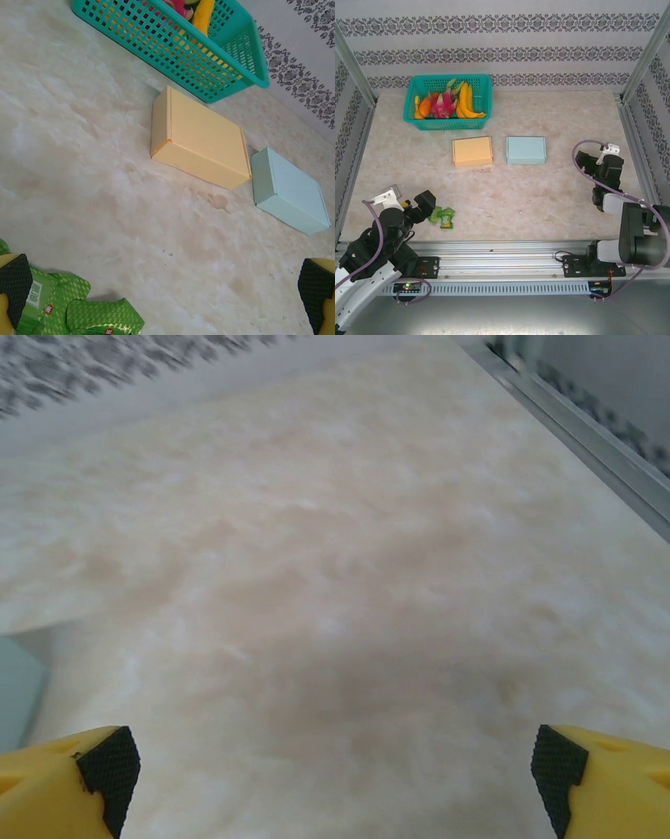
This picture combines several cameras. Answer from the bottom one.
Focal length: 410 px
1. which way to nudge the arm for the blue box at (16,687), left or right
left
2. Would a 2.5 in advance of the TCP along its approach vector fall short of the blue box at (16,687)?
yes
